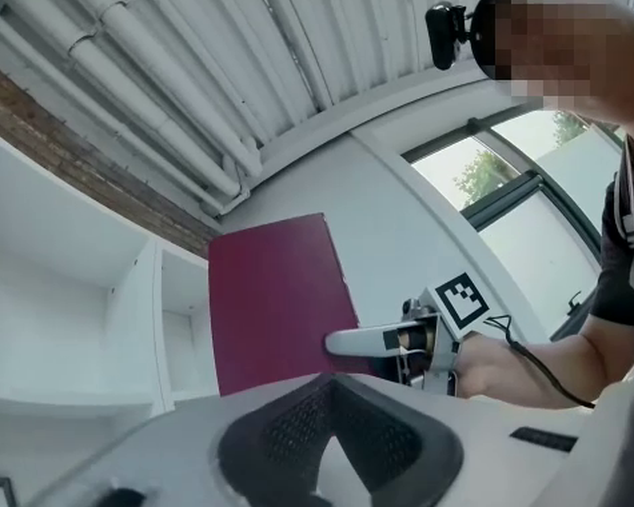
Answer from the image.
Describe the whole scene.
A tilted wide-angle view shows a room with white walls, a white ribbed ceiling with pipes, and empty white shelves on the left. A flat dark red object that looks like a book or folder stands near the middle, next to a gripper device with a black-and-white square marker on it. On the right, a person with a blurred face reaches toward the device, with windows behind them.

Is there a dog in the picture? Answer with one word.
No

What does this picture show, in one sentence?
A person on the right has an arm extended to a gripper device beside a dark red, book-like object, in a white room with shelves and windows.

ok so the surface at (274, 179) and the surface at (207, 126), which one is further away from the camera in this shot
the surface at (274, 179)

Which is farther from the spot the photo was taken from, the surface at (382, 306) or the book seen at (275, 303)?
the surface at (382, 306)

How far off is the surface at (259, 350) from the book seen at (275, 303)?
55 mm

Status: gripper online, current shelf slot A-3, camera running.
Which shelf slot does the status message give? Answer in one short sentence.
The current shelf slot is A-3.

